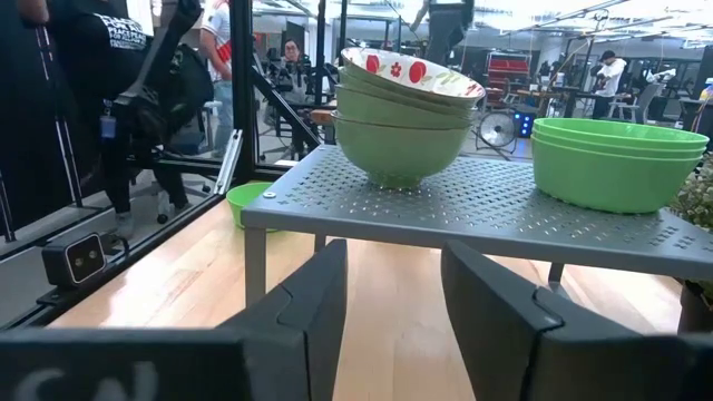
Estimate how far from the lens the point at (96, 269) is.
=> About 16.4 in.
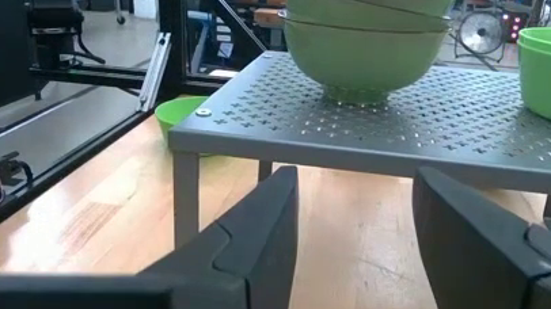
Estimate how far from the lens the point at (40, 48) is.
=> About 35.9 in.
